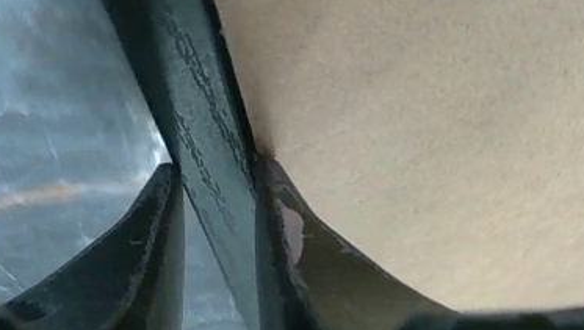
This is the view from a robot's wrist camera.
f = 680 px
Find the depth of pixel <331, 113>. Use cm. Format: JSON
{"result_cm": 15.5}

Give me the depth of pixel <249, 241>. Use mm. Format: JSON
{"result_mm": 197}

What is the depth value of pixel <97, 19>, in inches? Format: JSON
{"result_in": 4.8}

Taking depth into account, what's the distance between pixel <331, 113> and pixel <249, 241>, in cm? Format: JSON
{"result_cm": 5.8}

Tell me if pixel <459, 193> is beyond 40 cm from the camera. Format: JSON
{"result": false}

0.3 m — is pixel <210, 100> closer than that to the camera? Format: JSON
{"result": true}

